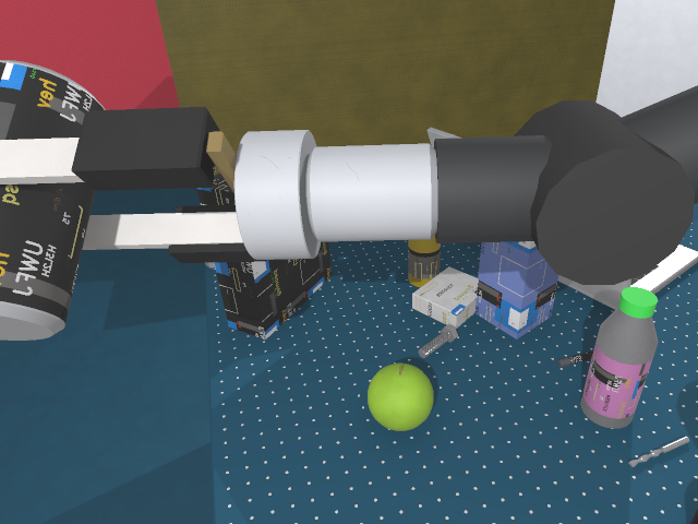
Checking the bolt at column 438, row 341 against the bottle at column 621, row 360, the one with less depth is the bottle.
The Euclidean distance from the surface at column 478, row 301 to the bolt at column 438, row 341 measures 8.7 cm.
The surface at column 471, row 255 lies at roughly 79.6 cm from the camera.
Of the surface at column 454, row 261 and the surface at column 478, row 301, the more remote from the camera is the surface at column 454, row 261.
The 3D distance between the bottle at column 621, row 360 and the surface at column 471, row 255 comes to 35.6 cm.
